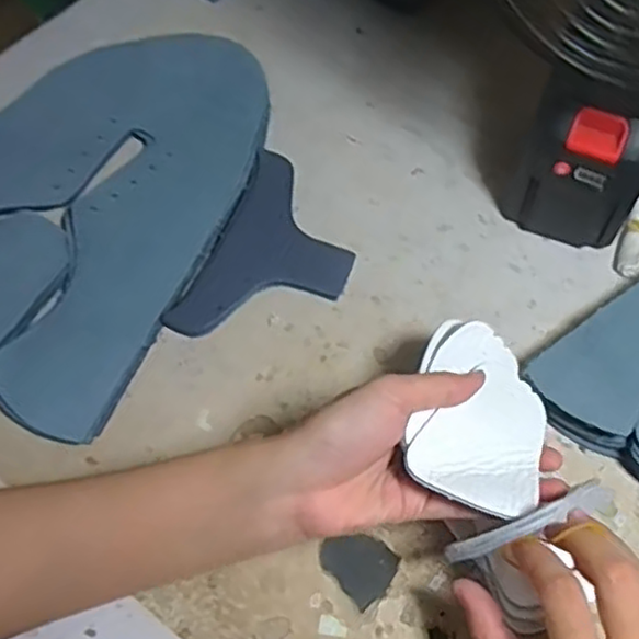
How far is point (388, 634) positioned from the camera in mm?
369

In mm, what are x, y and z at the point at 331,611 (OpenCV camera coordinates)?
(7, 152, 377)

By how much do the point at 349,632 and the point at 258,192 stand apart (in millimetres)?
280

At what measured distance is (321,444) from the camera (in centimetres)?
31.3

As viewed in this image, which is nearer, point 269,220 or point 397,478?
point 397,478

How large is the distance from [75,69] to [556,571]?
18.32 inches

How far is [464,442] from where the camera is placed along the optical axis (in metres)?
0.347

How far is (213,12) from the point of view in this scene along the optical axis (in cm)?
59.3

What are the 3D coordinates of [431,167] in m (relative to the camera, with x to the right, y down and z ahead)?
(0.079, -0.104, 0.523)

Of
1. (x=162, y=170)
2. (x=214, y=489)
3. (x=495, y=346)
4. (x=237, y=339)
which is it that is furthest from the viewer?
(x=162, y=170)

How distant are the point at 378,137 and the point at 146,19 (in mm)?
199

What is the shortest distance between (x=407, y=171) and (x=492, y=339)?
0.175 metres

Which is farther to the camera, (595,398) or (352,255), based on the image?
(352,255)

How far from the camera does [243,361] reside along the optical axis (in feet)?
1.478

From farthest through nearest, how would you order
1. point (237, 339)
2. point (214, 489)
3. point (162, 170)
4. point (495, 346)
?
point (162, 170)
point (237, 339)
point (495, 346)
point (214, 489)

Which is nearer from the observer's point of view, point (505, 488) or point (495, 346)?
point (505, 488)

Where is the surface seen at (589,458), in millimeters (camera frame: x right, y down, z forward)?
(158, 81, 415)

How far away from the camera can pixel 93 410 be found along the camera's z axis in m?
0.431

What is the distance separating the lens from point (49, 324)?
18.12 inches

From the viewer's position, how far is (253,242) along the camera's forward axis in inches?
19.04

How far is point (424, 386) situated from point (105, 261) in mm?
236

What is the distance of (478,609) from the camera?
1.045 ft

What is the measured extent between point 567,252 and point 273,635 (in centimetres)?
30.0
